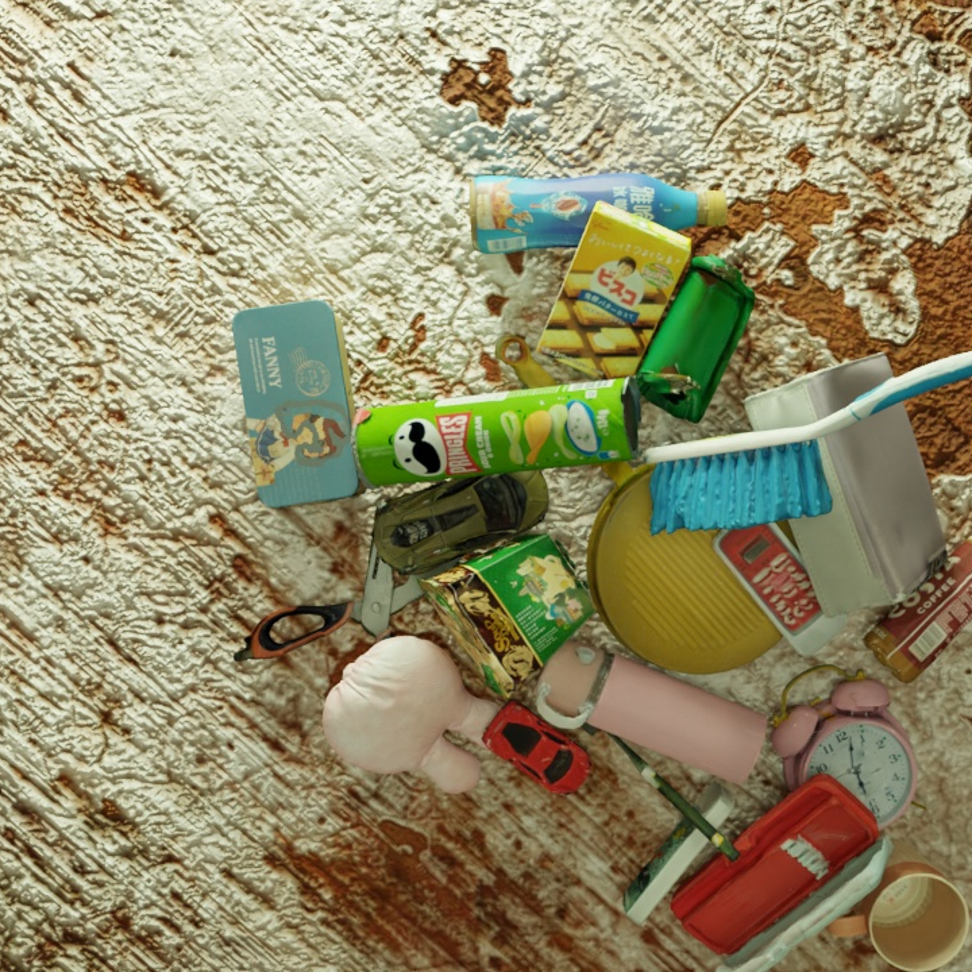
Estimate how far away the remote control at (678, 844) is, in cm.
108.3
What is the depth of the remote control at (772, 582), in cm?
105.6
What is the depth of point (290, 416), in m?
1.02
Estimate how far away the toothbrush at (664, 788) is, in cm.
106.7
